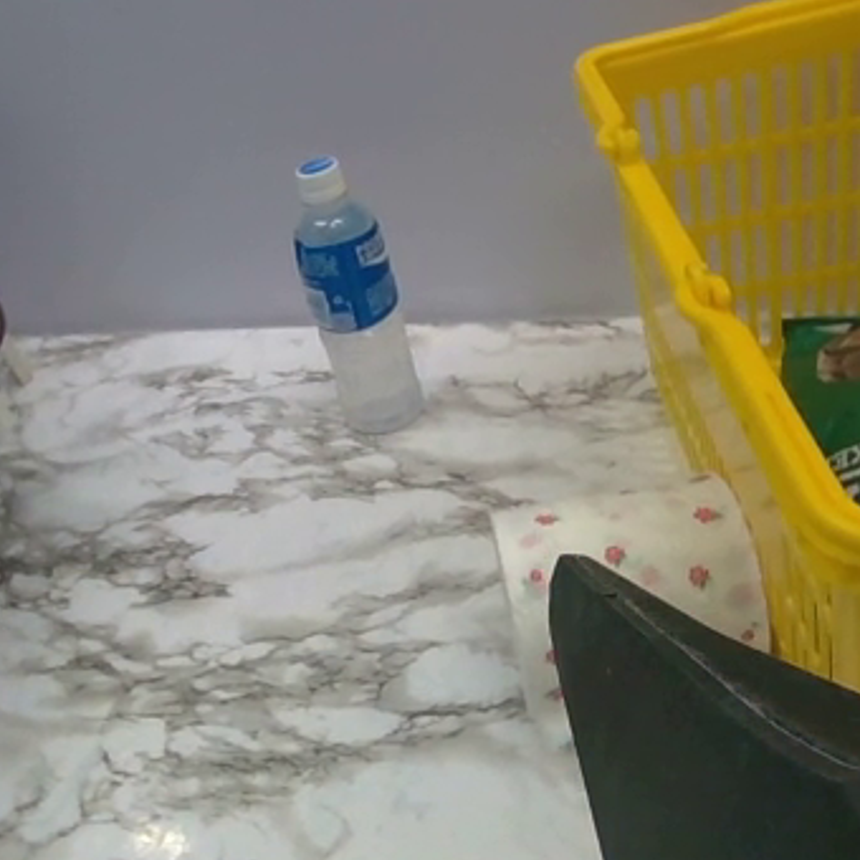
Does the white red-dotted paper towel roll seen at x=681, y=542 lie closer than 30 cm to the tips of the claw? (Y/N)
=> N
